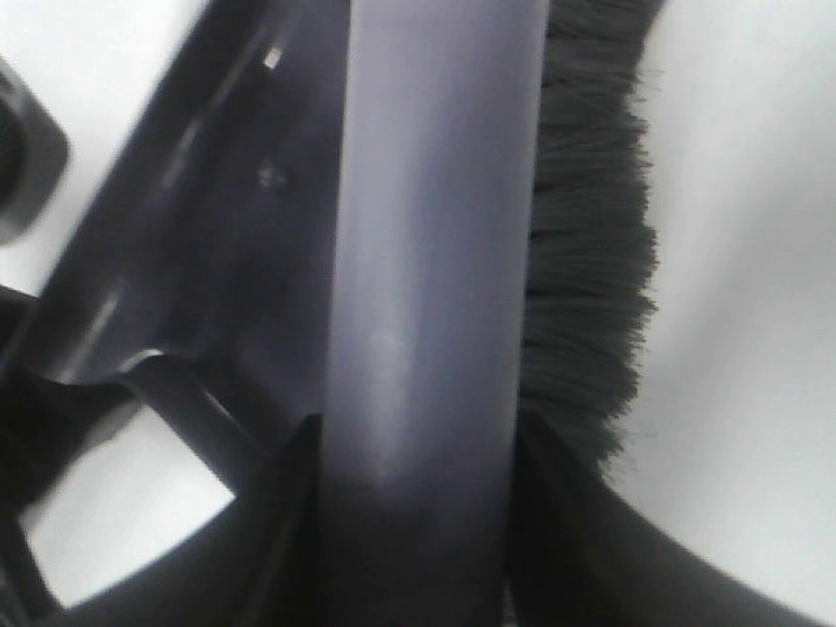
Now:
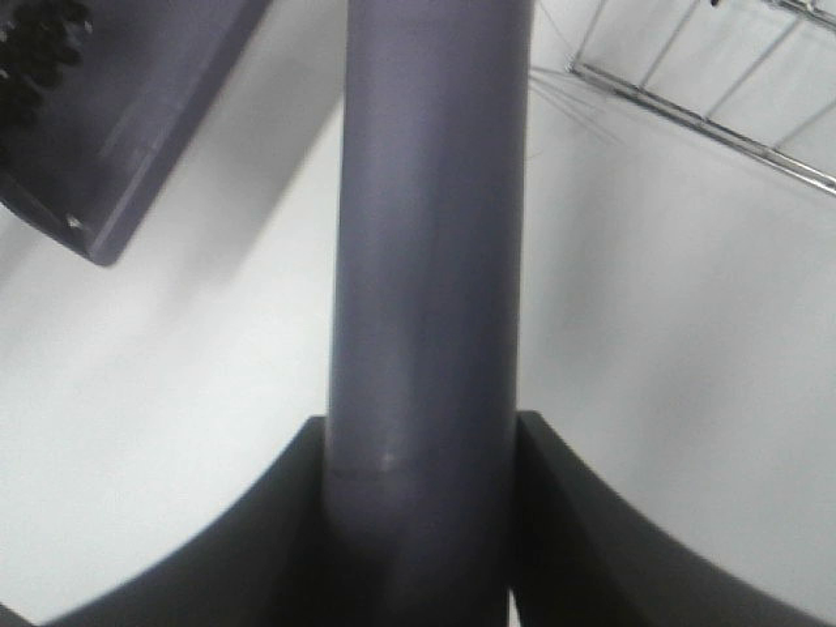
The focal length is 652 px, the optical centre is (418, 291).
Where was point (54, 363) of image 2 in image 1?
[92, 545]
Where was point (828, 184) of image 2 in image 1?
out of view
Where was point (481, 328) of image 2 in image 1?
moved
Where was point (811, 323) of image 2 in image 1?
out of view
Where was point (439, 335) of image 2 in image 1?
moved
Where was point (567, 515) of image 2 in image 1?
on the gripper
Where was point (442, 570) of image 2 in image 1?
moved
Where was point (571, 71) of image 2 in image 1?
out of view
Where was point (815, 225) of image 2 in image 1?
out of view
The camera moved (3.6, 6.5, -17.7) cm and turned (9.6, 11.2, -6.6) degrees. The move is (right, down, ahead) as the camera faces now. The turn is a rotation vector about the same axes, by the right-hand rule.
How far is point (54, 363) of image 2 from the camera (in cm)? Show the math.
In image 1: (92, 545)
Lens distortion: small
Without the rotation = (92, 545) rotated by (-9.6, -11.2, 6.6) degrees = (-170, 672)
Disparity in y = 672 - 363 = 309 px
Pixels from centre = 672 - 291 = 381 px
Depth = (focal length * move down - pixels from centre * move ahead) / disparity = (652 * 6.5 - 381 * (-17.7)) / 309 = (4238 - (-6743.7)) / 309 = 10981.7 / 309 = 35.5 cm
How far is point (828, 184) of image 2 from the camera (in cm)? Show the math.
In image 1: out of view, so can't triangulate
Depth by eye ≈ 34.4 cm
